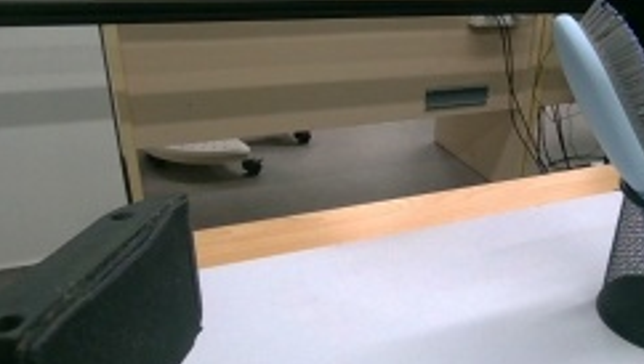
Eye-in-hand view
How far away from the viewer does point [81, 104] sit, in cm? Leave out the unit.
135.9
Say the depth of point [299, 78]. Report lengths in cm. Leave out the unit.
151.8
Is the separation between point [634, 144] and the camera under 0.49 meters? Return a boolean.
true
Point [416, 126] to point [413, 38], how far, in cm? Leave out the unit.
100.8
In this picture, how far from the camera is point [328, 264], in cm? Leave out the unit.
44.9
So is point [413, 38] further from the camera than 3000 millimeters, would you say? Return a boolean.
false
